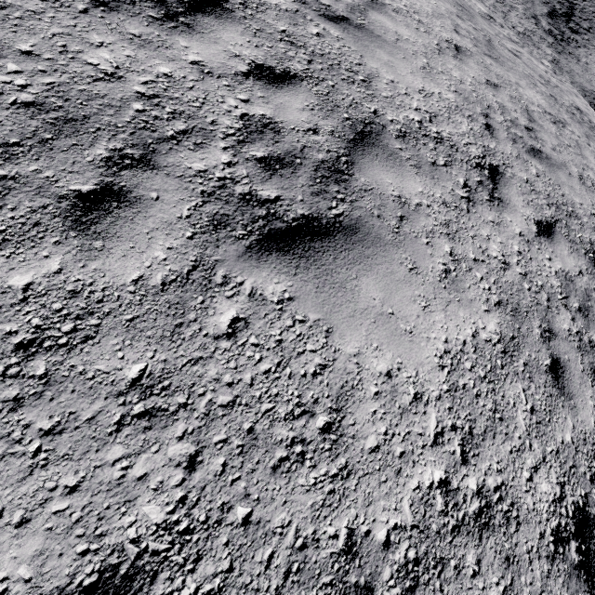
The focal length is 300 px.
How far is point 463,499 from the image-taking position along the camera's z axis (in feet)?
6.44

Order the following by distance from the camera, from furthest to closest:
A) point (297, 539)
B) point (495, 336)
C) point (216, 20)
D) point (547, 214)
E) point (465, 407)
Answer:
1. point (547, 214)
2. point (216, 20)
3. point (495, 336)
4. point (465, 407)
5. point (297, 539)

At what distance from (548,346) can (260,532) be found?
322cm

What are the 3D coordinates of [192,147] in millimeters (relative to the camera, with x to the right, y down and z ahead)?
(-803, -1152, 2283)

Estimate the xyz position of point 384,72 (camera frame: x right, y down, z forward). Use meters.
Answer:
(1.21, -3.13, 4.15)

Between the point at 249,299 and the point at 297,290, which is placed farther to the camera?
the point at 297,290

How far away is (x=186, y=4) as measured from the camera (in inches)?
117

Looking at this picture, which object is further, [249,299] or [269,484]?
[249,299]

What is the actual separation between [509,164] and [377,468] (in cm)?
502

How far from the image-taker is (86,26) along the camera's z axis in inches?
93.3

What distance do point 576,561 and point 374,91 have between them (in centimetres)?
489

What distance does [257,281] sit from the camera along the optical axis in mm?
2041

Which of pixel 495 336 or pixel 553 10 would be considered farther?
pixel 553 10

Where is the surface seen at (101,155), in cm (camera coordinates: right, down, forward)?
(-129, -93, 196)

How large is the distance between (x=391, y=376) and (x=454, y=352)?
0.71 metres

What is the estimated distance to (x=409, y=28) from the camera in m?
5.54

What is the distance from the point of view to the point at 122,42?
2.44 m

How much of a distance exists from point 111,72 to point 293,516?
3.27 meters

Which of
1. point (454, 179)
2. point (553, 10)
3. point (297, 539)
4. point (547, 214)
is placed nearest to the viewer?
point (297, 539)

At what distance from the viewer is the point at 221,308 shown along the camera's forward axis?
187cm

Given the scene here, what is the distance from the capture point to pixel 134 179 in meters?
1.98

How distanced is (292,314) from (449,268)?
1.81m

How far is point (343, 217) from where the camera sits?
264 cm
